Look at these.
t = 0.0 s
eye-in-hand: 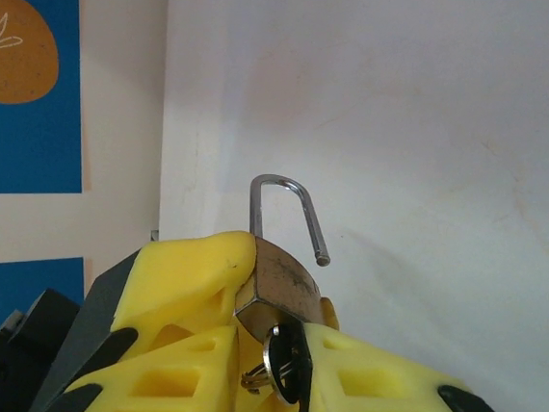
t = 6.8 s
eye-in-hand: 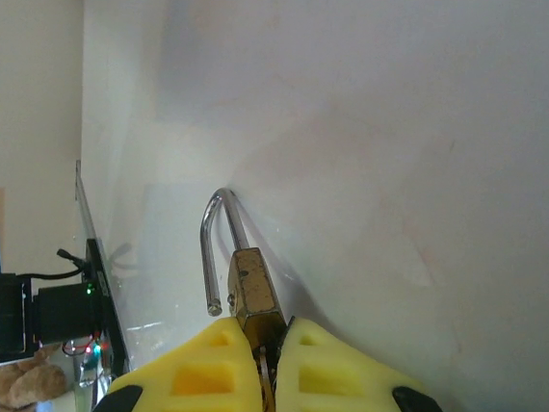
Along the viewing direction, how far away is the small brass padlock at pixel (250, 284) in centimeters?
9.3 centimeters
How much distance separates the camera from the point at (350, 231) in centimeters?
9.3 centimeters
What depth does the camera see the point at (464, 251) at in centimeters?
6.9 centimeters
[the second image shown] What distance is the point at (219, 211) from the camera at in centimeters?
15.6 centimeters
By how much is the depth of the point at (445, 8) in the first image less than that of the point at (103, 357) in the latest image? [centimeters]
23.6 centimeters
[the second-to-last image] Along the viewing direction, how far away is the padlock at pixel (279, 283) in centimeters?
9.6 centimeters
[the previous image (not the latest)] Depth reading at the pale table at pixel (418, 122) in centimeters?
17.5 centimeters
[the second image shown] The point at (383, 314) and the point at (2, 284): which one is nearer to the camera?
the point at (383, 314)
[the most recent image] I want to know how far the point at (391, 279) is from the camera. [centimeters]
8.3 centimeters
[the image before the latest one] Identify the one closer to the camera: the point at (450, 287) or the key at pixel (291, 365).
the key at pixel (291, 365)
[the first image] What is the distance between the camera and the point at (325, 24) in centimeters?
23.5 centimeters
